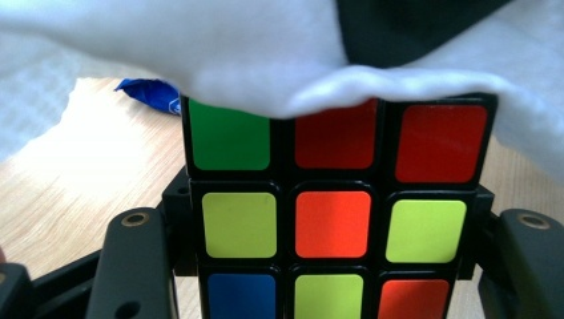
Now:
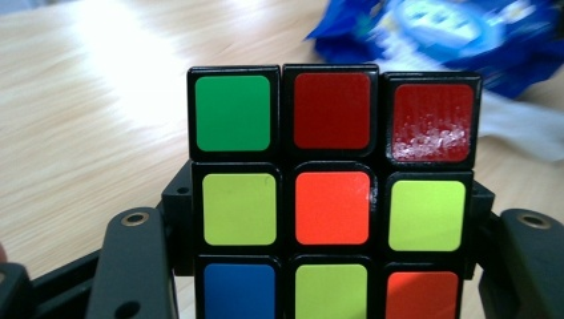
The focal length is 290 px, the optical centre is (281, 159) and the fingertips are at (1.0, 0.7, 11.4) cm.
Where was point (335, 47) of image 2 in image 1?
[148, 91]
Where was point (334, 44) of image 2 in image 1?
[146, 89]
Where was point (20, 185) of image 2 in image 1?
out of view
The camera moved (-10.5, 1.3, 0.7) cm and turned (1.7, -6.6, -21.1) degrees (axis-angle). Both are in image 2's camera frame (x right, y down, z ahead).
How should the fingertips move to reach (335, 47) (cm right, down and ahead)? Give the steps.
Match in image 1: (148, 91)
Lens distortion: small
With the camera's turn undone = (148, 91) rotated by (-1.7, 6.6, 21.1) degrees = (216, 67)
Shift in x = 216 - 335 = -119 px
Pixels from centre = 216 - 281 = -65 px
Depth = (focal length * move right - pixels from centre * move ahead) / shift = (290 * (-10.5) - (-65) * 0.7) / (-119) = (-3045 - (-45.5)) / (-119) = -2999.5 / (-119) = 25.2 cm
Right of the camera = (x - centre x) * depth / focal length = (335 - 281) * 25.2 / 290 = 4.7 cm
Down from the camera = (y - centre y) * depth / focal length = (47 - 159) * 25.2 / 290 = -9.7 cm
Offset = (right, down, depth) - fingertips = (4.7, -9.7, 25.2) - (1.0, 0.7, 11.4) = (3.7, -10.4, 13.8) cm
Would closing now pinch that exact spot? no
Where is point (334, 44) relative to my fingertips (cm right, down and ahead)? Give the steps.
Match in image 1: (146, 89)
Lens distortion: small
With the camera's turn undone = (146, 89) rotated by (-1.7, 6.6, 21.1) degrees = (215, 65)
Shift in x = 215 - 334 = -119 px
Pixels from centre = 215 - 281 = -66 px
Depth = (focal length * move right - pixels from centre * move ahead) / shift = (290 * (-10.5) - (-66) * 0.7) / (-119) = (-3045 - (-46.2)) / (-119) = -2998.8 / (-119) = 25.2 cm
Right of the camera = (x - centre x) * depth / focal length = (334 - 281) * 25.2 / 290 = 4.6 cm
Down from the camera = (y - centre y) * depth / focal length = (44 - 159) * 25.2 / 290 = -10.0 cm
Offset = (right, down, depth) - fingertips = (4.6, -10.0, 25.2) - (1.0, 0.7, 11.4) = (3.6, -10.7, 13.8) cm
Would closing now pinch that exact spot? no
